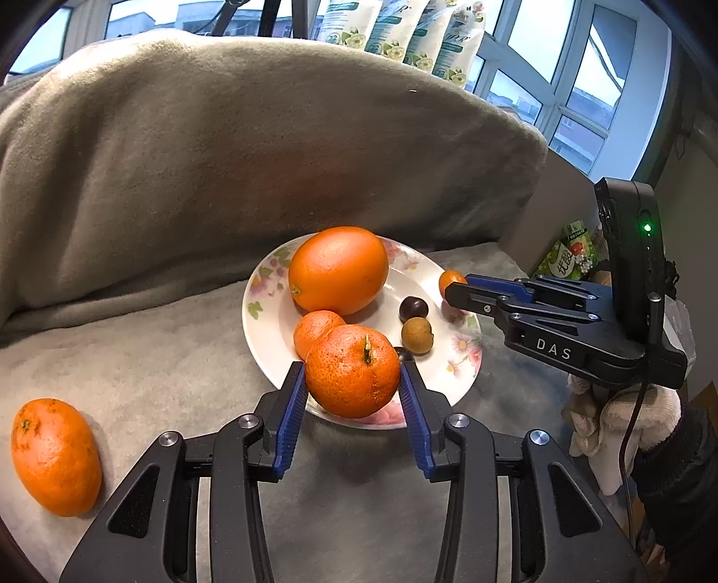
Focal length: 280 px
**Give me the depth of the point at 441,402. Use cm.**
8.8 cm

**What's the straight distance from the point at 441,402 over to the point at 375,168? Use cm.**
18.8 cm

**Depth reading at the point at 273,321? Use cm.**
18.3 cm

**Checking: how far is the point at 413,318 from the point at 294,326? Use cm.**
9.0 cm

